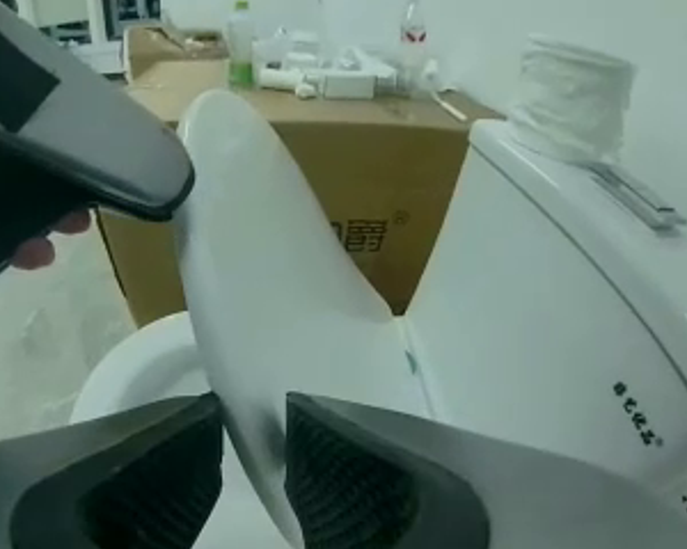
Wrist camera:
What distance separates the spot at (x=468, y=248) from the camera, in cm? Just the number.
38.8
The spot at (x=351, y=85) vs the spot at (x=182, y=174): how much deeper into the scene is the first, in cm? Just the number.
56.7
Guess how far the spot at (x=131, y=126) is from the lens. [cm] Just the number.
7.8
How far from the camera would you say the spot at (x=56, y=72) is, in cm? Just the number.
5.9
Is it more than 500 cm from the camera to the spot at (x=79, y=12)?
No
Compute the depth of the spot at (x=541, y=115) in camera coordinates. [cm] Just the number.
28.1
